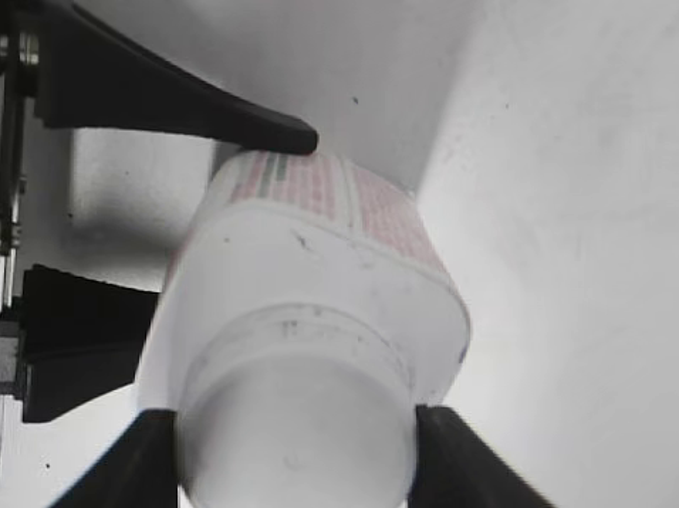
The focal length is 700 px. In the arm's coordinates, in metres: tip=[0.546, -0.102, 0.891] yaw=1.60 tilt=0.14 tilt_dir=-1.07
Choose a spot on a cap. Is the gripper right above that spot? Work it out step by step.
Cap: at (289, 449)
Going straight down, the gripper lands at: (297, 461)
Error right in the picture ≈ 0.000 m
Error up in the picture ≈ 0.009 m
Picture right, in the arm's axes = (cos(yaw), sin(yaw)) = (cos(1.60), sin(1.60)) = (-0.029, 1.000)
Picture up, in the arm's axes = (-sin(yaw), cos(yaw)) = (-1.000, -0.029)
Move = error right · picture right + error up · picture up = 0.000 · (-0.029, 1.000) + 0.009 · (-1.000, -0.029) = (-0.009, 0.000) m
New position = tip + move = (0.546, -0.102) + (-0.009, 0.000) = (0.537, -0.102) m
Length of the move = √((-0.009)² + 0.000²) = 0.009 m
Lined up (within 0.02 m)? 0.009 < 0.02, so yes
